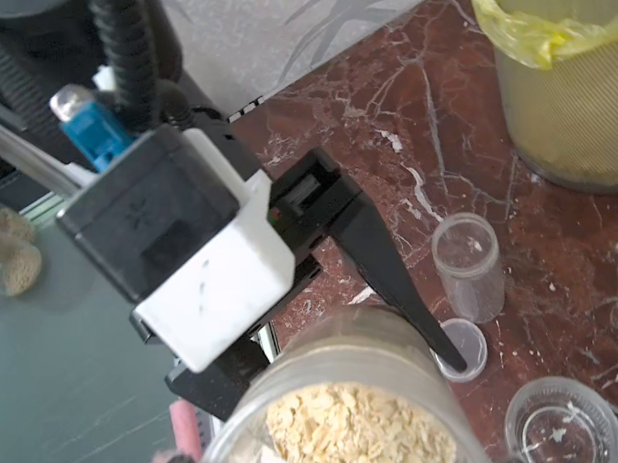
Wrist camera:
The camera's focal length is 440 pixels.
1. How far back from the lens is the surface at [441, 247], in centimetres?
roughly 36.7 cm
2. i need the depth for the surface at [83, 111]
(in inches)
roughly 4.2 in
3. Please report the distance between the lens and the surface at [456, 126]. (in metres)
roughly 0.554 m
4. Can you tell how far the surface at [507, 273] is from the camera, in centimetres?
roughly 44.4 cm
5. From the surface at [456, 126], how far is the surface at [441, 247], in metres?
roughly 0.246 m
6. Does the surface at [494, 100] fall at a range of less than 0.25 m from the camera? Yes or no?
no
